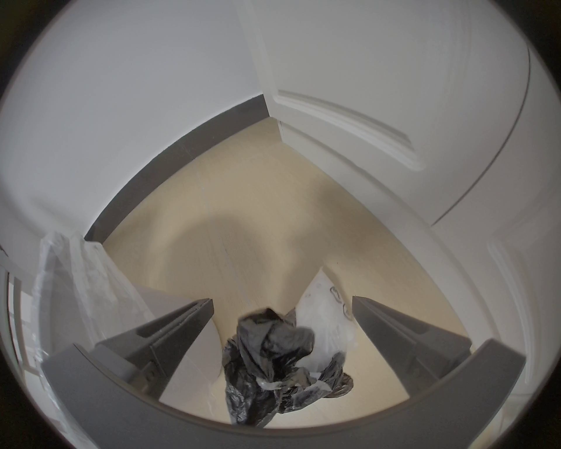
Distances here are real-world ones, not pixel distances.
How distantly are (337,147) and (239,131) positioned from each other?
443 millimetres

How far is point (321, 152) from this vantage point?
0.273m

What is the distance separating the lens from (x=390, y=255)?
0.211m

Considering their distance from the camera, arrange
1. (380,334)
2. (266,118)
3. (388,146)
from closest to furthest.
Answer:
1. (380,334)
2. (388,146)
3. (266,118)

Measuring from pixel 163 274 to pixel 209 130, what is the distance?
0.466 meters

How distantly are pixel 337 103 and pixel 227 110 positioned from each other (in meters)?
0.438

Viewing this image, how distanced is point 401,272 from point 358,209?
5.17 inches

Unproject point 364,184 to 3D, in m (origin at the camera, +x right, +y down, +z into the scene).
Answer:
(0.135, -0.066, 0.221)

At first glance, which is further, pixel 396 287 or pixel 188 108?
pixel 188 108

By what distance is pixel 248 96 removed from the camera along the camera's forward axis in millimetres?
419

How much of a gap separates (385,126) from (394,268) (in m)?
0.202

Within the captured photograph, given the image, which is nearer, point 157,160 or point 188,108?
point 188,108

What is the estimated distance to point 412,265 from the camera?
19.3cm

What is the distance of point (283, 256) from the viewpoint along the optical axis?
25.1cm

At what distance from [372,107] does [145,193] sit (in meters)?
0.696

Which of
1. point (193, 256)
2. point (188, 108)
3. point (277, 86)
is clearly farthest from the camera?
point (188, 108)

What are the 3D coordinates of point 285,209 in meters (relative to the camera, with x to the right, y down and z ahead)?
(0.010, -0.031, 0.295)

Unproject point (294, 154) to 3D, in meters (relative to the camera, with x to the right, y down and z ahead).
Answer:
(0.036, -0.183, 0.368)

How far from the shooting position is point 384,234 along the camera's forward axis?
0.749 feet

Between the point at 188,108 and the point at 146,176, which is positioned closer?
the point at 188,108

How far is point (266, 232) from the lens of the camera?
0.281 meters

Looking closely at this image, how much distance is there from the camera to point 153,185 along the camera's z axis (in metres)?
0.450

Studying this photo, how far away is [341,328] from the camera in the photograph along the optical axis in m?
0.142
